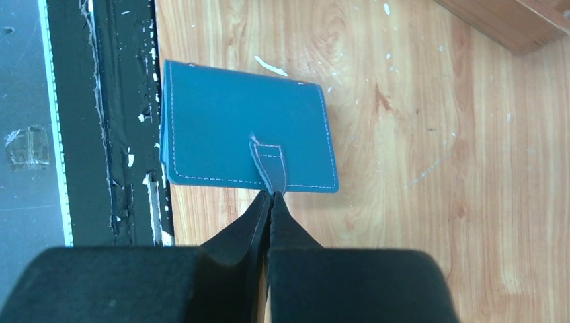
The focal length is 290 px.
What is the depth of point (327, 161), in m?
0.178
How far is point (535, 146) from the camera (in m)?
0.220
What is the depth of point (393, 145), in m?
0.241
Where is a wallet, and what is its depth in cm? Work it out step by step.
Location: (246, 139)
Endpoints: (161, 121), (331, 135)
Size in the image = √((331 - 161)² + (135 - 121)²) = 171 px
Physical size ≈ 10.0 cm
Depth = focal length × physical size / size in the image = 290 × 10.0 / 171 = 17.0 cm
